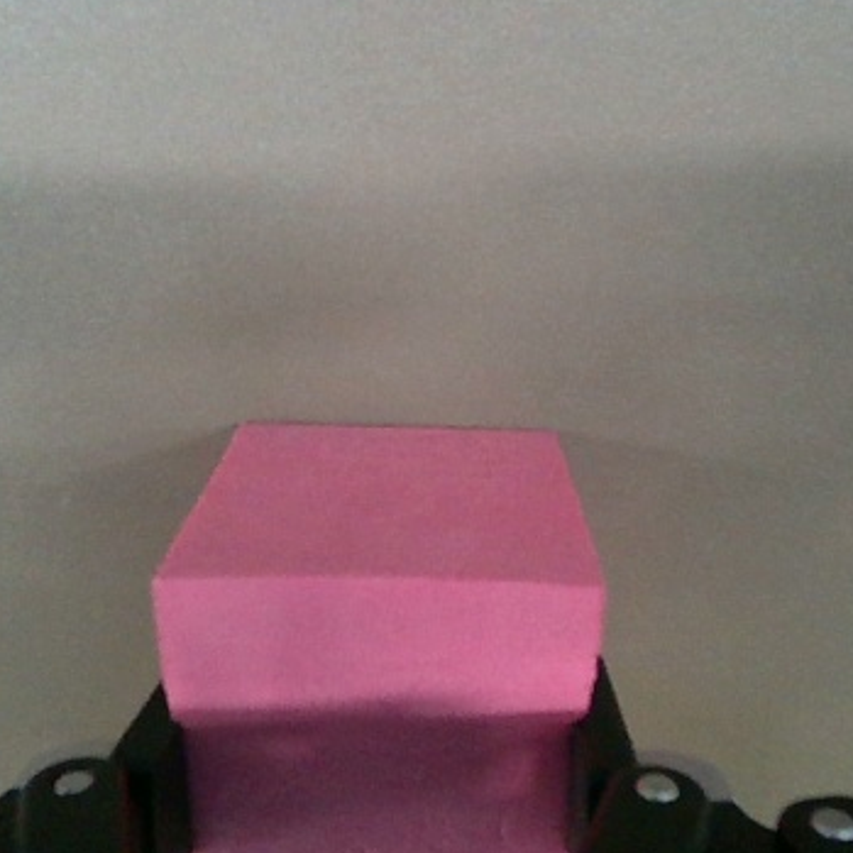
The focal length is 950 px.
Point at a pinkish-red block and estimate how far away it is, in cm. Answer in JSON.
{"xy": [380, 597], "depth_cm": 12.5}
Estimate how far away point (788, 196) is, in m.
0.165
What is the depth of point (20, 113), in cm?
15.7
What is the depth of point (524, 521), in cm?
14.2
